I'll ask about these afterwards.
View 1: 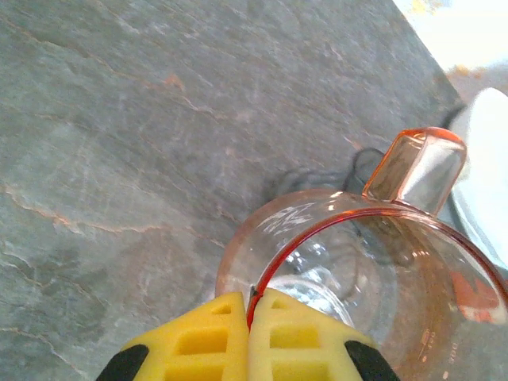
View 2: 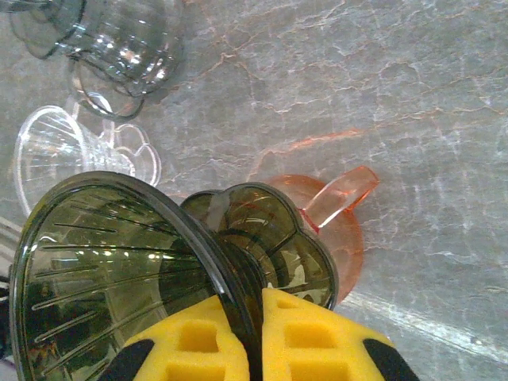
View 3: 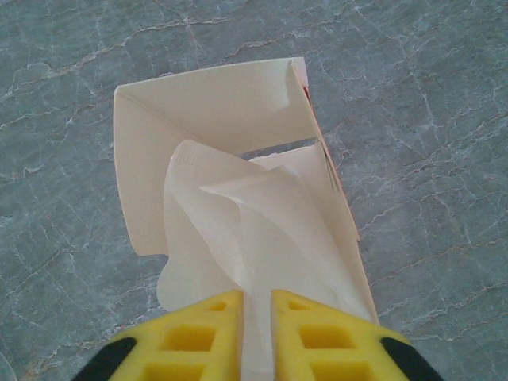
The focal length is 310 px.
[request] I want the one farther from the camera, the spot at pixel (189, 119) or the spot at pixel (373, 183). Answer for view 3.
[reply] The spot at pixel (373, 183).
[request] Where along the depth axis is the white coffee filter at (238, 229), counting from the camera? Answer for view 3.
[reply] The white coffee filter at (238, 229) sits about 10.3 cm away.
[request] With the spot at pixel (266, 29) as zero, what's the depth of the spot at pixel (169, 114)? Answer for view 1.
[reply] My estimate is -8.2 cm.
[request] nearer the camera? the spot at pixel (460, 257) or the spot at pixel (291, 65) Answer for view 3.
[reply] The spot at pixel (291, 65) is the nearer one.
